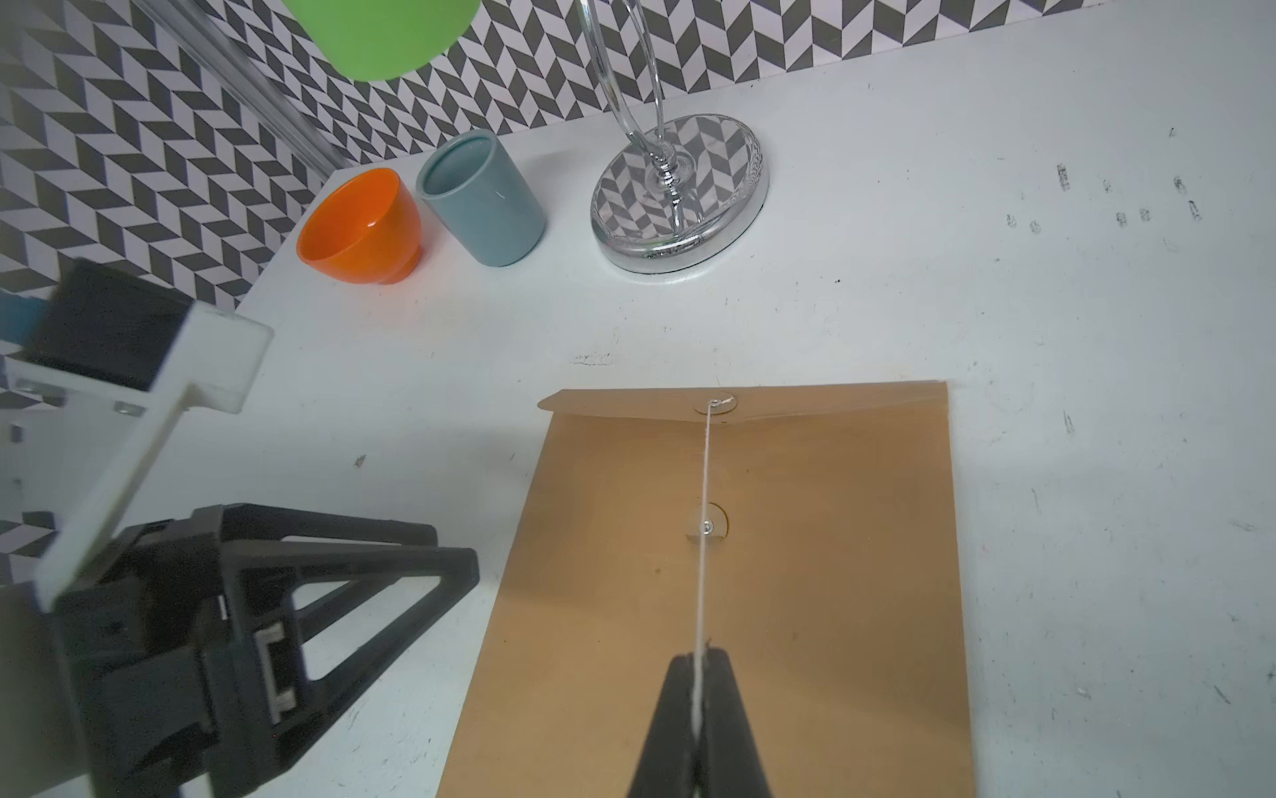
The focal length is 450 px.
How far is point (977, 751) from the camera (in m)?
0.173
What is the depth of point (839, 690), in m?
0.193
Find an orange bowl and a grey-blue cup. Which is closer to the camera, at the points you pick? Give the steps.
Orange bowl: pixel (347, 256), depth ≈ 38.1 cm
Grey-blue cup: pixel (472, 187), depth ≈ 33.7 cm
Compare the depths: 33.7 < 38.1
Answer: grey-blue cup
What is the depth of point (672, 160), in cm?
35.1
